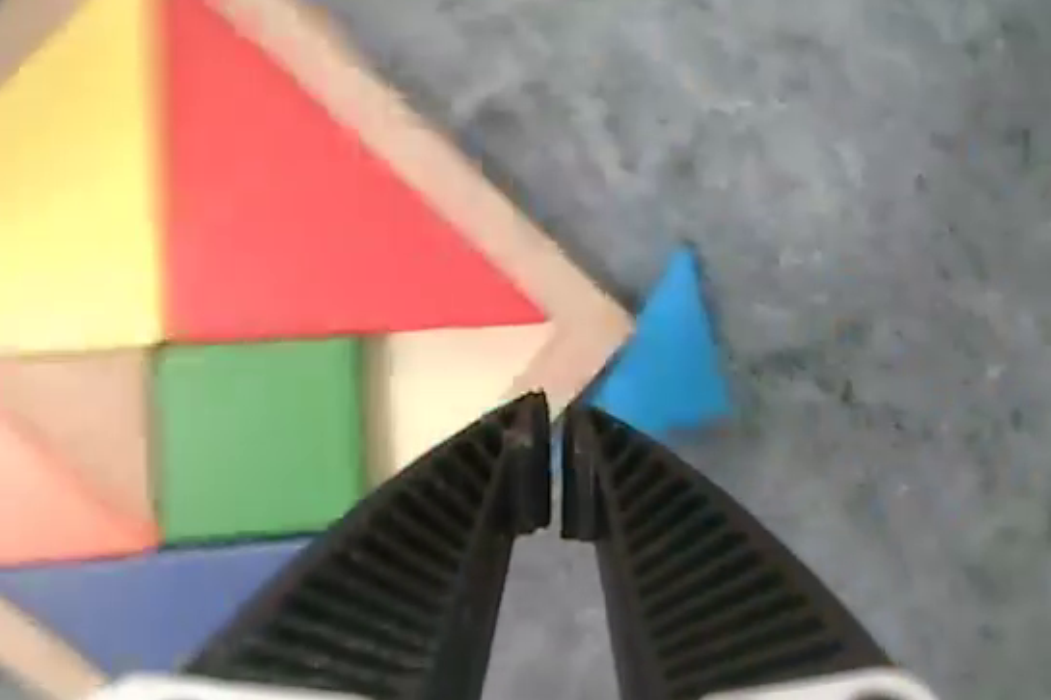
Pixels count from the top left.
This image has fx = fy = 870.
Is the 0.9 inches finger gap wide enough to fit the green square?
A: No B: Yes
A: No

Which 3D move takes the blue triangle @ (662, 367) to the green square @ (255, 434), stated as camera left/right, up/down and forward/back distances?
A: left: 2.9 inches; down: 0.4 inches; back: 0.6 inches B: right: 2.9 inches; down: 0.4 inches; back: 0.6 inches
A: left: 2.9 inches; down: 0.4 inches; back: 0.6 inches

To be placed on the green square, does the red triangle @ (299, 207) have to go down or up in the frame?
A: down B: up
A: down

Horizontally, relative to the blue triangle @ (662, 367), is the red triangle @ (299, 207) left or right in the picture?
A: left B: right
A: left

